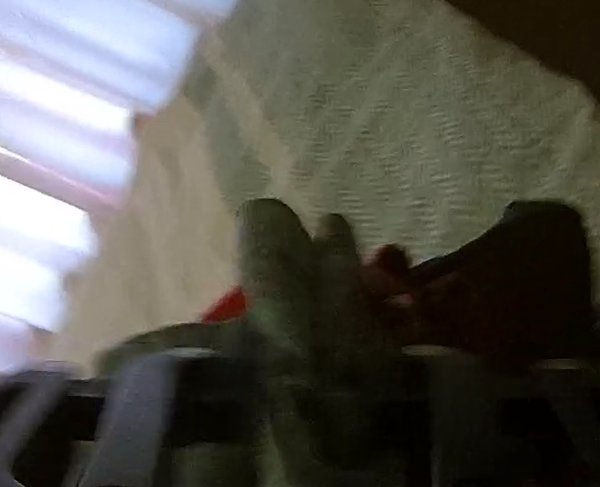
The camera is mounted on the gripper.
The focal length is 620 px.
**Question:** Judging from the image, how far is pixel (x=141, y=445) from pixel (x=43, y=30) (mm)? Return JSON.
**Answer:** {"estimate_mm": 1493}

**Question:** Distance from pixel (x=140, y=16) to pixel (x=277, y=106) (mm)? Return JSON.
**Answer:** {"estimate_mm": 902}

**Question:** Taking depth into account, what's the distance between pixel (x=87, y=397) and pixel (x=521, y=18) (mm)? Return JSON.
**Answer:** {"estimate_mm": 1347}

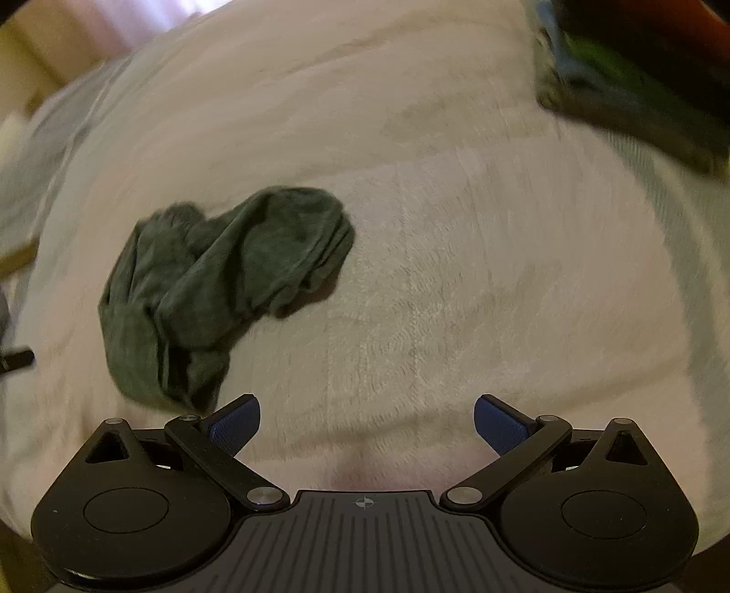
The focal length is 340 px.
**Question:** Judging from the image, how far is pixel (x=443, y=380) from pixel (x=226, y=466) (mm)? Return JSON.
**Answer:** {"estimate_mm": 211}

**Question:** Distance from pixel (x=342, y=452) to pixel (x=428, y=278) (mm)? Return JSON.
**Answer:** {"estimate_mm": 160}

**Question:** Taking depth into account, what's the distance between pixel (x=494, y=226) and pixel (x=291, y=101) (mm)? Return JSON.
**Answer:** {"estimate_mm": 362}

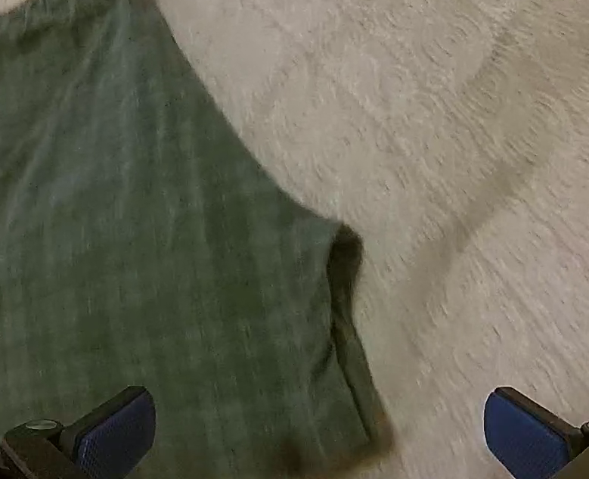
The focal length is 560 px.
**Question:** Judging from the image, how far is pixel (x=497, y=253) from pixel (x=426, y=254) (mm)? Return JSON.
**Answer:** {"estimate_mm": 28}

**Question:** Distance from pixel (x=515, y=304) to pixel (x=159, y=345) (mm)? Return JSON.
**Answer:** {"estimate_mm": 151}

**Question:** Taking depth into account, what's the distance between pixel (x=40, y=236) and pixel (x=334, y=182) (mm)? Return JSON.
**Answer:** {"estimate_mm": 165}

